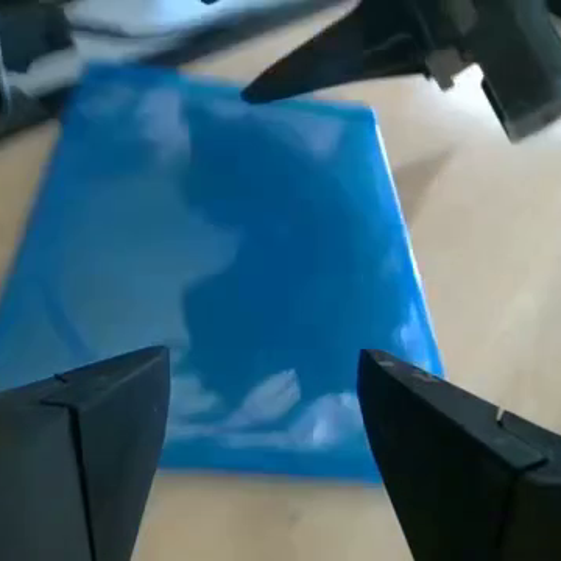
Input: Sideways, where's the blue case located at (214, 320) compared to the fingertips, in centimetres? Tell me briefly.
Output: Probably 1.3 centimeters left.
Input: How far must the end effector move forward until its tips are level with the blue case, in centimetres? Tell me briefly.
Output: Around 5.2 centimeters forward.
